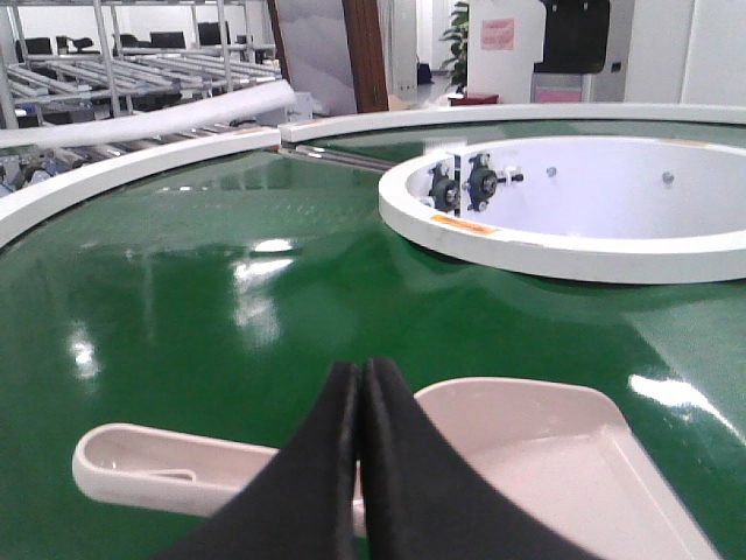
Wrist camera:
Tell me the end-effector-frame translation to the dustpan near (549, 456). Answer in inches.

You'd move 4.6 inches to the right, 6.5 inches down and 6.8 inches forward.

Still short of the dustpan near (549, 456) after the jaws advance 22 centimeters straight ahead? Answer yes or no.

No

